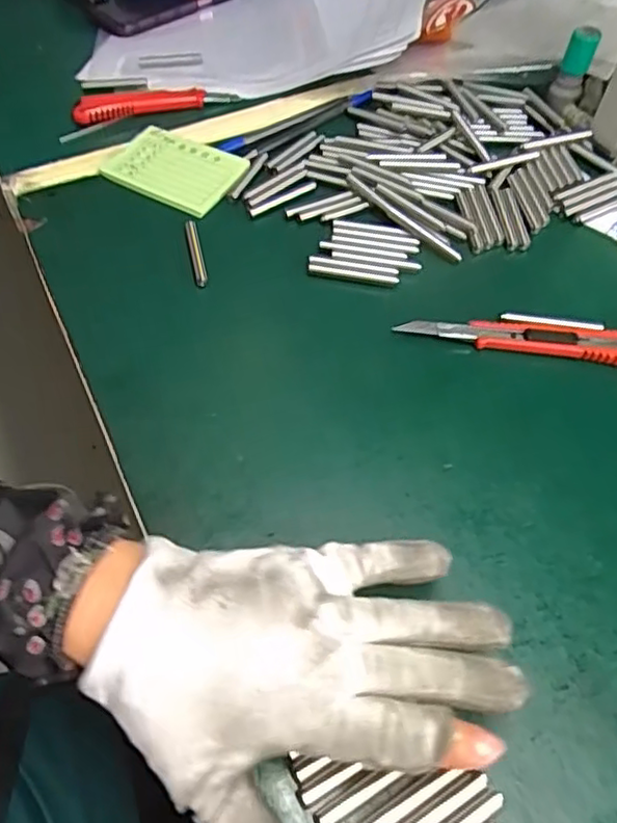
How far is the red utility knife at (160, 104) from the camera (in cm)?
54.2
